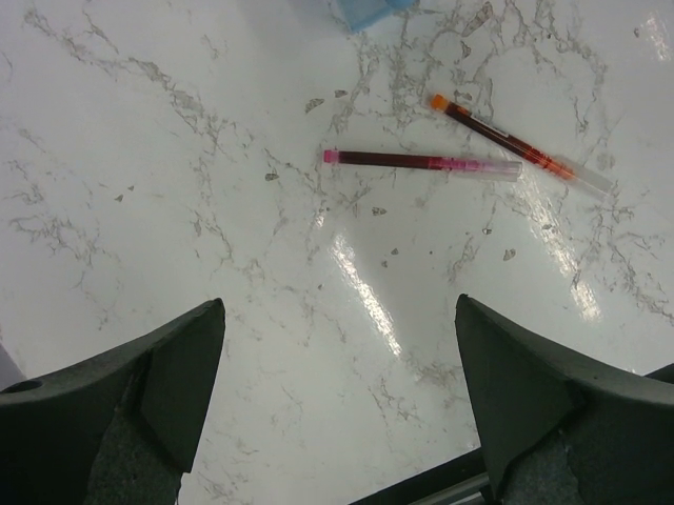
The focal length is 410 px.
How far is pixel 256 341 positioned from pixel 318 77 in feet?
0.70

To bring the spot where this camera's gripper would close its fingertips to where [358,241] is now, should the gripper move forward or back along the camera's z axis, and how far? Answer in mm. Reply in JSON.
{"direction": "forward", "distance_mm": 170}

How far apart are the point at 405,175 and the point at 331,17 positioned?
123mm

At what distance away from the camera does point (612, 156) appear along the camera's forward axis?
0.29m

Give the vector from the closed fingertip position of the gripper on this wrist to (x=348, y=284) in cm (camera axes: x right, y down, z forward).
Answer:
(0.6, 0.6, 17.8)

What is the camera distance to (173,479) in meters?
0.10

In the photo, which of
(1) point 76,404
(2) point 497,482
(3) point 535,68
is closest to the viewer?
(1) point 76,404

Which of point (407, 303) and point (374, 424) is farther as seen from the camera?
point (374, 424)

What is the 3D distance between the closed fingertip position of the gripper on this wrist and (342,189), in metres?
0.18

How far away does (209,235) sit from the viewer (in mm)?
328

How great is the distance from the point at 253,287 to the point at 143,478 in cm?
24.8

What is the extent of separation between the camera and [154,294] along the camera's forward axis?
13.48 inches

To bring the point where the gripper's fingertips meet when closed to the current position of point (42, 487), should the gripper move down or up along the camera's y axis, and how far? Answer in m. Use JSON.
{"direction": "down", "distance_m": 0.018}

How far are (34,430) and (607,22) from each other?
0.36 m

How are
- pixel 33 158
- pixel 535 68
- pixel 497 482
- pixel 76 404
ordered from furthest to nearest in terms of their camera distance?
pixel 33 158, pixel 535 68, pixel 497 482, pixel 76 404

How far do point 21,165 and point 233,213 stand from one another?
17.8 cm

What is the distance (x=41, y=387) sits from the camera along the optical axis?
7.2 cm

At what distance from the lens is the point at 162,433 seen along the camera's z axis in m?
0.10

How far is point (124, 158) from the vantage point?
1.055 ft

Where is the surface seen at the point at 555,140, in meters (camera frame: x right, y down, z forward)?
(0.152, -0.081, 0.294)

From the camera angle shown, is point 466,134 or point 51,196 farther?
point 51,196

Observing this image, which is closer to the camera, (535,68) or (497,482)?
(497,482)

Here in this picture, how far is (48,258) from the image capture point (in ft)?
1.13

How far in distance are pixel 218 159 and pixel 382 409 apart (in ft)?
0.80

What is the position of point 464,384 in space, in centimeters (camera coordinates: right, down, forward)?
(10.0, 10.7, 33.7)

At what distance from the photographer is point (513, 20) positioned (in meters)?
0.28

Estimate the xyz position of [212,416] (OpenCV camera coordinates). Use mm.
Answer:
(-115, 143, 361)
